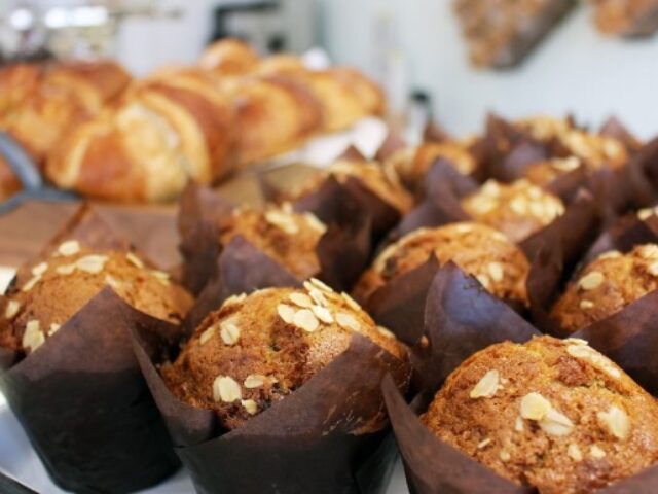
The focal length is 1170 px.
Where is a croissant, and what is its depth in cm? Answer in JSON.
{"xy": [149, 143], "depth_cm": 79.1}
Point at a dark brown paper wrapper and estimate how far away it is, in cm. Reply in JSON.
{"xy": [330, 246], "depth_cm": 53.8}
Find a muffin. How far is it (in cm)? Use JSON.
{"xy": [267, 349], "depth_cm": 43.8}
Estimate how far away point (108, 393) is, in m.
0.458
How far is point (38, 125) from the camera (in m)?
0.839
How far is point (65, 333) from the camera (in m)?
0.445
